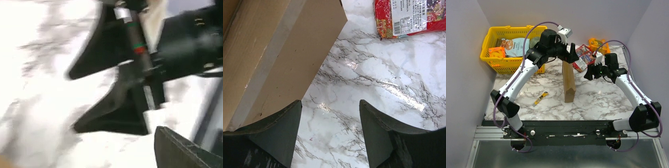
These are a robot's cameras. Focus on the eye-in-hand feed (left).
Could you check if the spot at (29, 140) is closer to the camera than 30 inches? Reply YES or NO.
YES

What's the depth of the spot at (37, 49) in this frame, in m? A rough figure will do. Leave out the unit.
0.54

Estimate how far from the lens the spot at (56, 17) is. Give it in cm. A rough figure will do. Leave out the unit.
58

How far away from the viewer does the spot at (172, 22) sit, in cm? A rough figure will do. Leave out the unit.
28

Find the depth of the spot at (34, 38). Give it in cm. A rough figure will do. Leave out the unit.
54

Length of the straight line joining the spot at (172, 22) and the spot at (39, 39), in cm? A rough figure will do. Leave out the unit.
32

